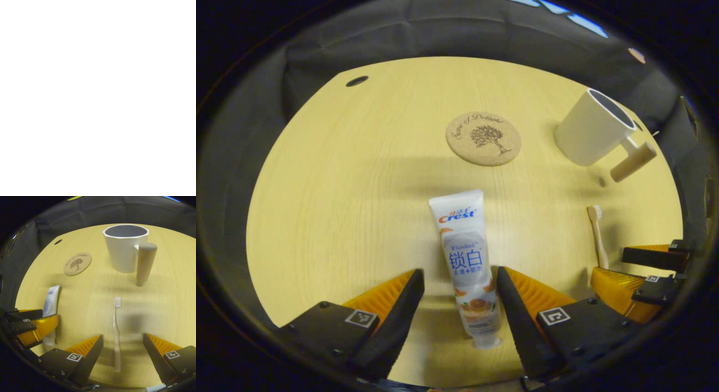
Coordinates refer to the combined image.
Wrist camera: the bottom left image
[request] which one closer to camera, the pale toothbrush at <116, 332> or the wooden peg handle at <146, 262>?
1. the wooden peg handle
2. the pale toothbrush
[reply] 1
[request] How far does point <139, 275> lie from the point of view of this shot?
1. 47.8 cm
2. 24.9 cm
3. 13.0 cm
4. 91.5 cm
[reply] 3
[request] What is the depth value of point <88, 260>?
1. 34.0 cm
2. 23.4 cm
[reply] 2
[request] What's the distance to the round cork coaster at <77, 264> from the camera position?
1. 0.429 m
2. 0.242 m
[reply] 2
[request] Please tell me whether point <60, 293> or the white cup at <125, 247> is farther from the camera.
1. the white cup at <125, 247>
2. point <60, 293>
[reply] 2
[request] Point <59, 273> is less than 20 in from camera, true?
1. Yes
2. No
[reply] 1
